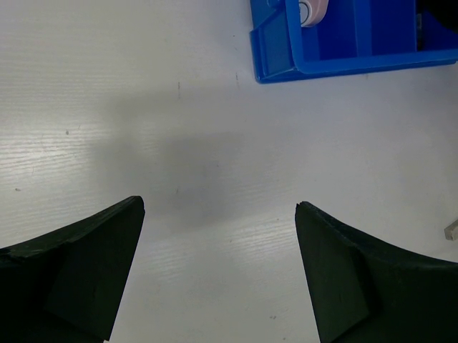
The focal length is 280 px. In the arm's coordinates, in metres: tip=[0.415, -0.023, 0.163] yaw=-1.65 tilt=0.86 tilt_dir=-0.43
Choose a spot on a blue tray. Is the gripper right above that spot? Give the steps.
Blue tray: pixel (363, 36)
Where the gripper would land: (170, 177)
Offset right in the image ≈ 0.233 m
Offset up in the image ≈ 0.167 m
Image right, in the arm's axes = (cos(yaw), sin(yaw)) = (cos(-1.65), sin(-1.65)) = (-0.079, -0.997)
Image up, in the arm's axes = (-sin(yaw), cos(yaw)) = (0.997, -0.079)
Move = offset right · image right + offset up · image up = 0.233 · (-0.079, -0.997) + 0.167 · (0.997, -0.079) = (0.148, -0.245) m
Target = tip + move = (0.415, -0.023) + (0.148, -0.245) = (0.563, -0.268) m
Distance to move = √(0.148² + (-0.245)²) = 0.286 m
Lined up (within 0.02 m)? 0.286 ≥ 0.02, so no
